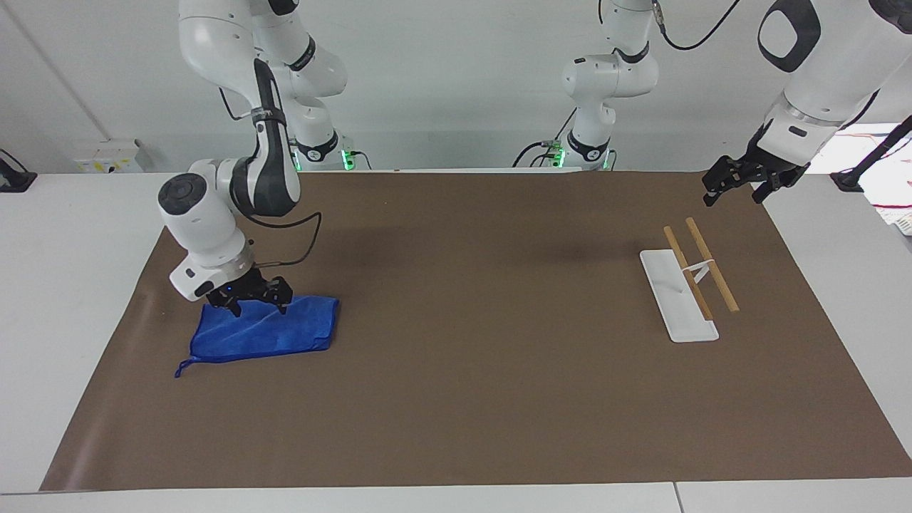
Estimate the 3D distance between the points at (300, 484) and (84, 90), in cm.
176.6
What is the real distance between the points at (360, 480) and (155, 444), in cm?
39.0
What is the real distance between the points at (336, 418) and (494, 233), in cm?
56.9
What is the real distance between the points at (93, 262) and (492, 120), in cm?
143.4
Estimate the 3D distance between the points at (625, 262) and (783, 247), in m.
0.424
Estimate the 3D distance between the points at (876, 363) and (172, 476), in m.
1.433
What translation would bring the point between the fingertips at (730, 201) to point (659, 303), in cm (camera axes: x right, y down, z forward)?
-1.8, 20.6, 23.1
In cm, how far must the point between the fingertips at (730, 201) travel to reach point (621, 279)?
32.4
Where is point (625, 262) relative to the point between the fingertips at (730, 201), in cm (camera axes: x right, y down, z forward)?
-6.8, 11.2, 30.0
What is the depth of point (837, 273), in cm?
108.0
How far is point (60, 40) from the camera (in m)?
1.494
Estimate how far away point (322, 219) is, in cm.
114.3
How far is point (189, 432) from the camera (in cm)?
82.3
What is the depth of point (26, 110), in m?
1.712
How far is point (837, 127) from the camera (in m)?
0.573
